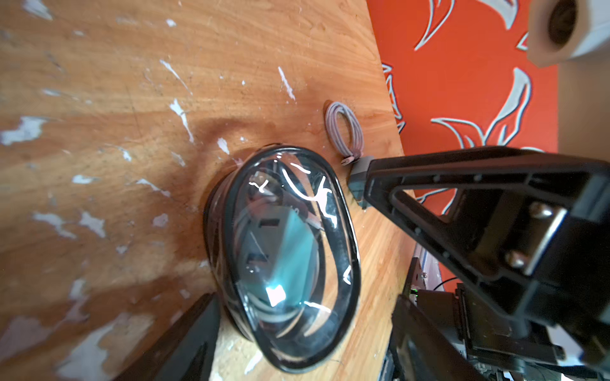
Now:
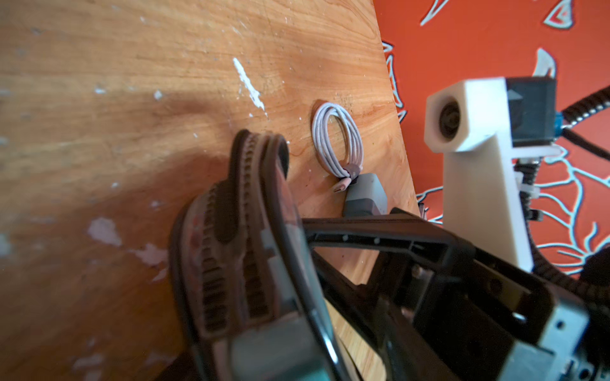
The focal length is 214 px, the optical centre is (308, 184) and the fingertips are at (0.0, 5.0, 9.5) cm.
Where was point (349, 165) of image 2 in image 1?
[353, 149]
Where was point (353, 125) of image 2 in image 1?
[355, 121]
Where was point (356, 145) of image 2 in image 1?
[358, 136]
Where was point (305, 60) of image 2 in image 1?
[321, 72]
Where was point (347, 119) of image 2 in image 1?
[351, 116]
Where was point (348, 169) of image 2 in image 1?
[352, 150]
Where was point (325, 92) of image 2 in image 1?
[334, 95]
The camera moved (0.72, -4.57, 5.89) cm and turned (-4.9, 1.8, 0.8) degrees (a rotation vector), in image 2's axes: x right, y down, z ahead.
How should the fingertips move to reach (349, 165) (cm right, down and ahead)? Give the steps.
Same point in image 1: (353, 149)
Lens distortion: small
Corrected for the turn = (353, 149) rotated by (4.9, -1.8, -0.8) degrees = (346, 130)
Parallax in y = 130 - 165 = -35 px
Pixels from centre = 130 - 184 = -54 px
Depth = (focal length · move down - pixels from centre · move ahead) / parallax = (214 · (-4.57) - (-54) · 5.89) / (-35) = (-977.98 - (-318.06)) / (-35) = -659.92 / (-35) = 18.9 cm
Right of the camera ≈ 3.7 cm
Down from the camera ≈ -1.5 cm
From the fingertips = (right, down, depth) - fingertips = (3.7, -1.5, 18.9) - (0.0, 5.0, 9.5) = (3.7, -6.5, 9.4) cm
Between the fingers? no
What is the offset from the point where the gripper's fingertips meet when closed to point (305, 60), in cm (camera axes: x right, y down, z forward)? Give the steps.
Same point in image 1: (321, 72)
Lens distortion: small, but non-square pixels can throw off triangulation
Depth by eye ≈ 17.2 cm
Right of the camera ≈ -0.2 cm
Down from the camera ≈ -9.3 cm
From the fingertips = (right, down, depth) - fingertips = (-0.2, -9.3, 17.2) - (0.0, 5.0, 9.5) = (-0.2, -14.3, 7.7) cm
Between the fingers? no
